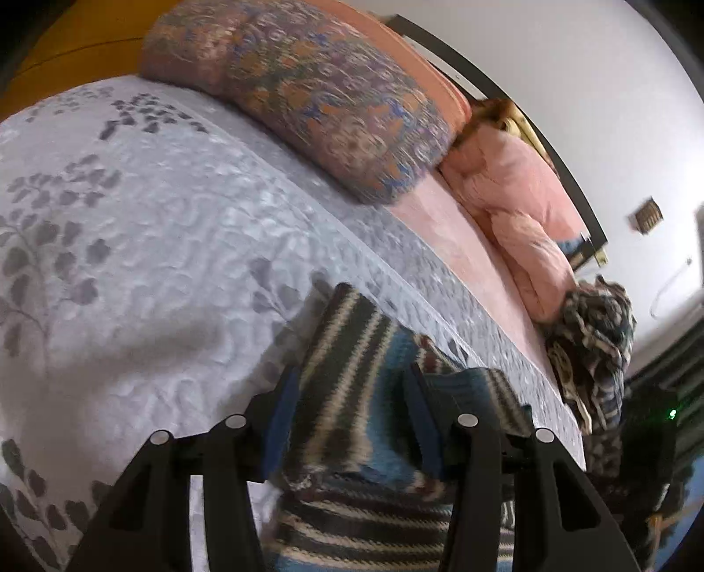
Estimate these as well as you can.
In this photo, of the spot at pixel (524, 273) and the grey leaf-print bedspread at (132, 264), the one closer to the camera is the grey leaf-print bedspread at (132, 264).
The camera is separated from the spot at pixel (212, 329) by 16.9 cm.
The spot at pixel (564, 180) appears at a camera distance of 108.5 cm.
Along the camera's viewing axis, the spot at pixel (423, 329) is 30.9 cm out.
The direct distance between the spot at pixel (141, 302) and the spot at pixel (564, 180) works out to 180.4 cm.
For the spot at pixel (141, 302) versus the spot at pixel (499, 233), the deeper object is the spot at pixel (499, 233).
The estimated distance from the grey leaf-print bedspread at (132, 264) to the spot at pixel (157, 209) is 6.0 cm.
The camera sees the spot at pixel (157, 209) at a depth of 17.6 cm.
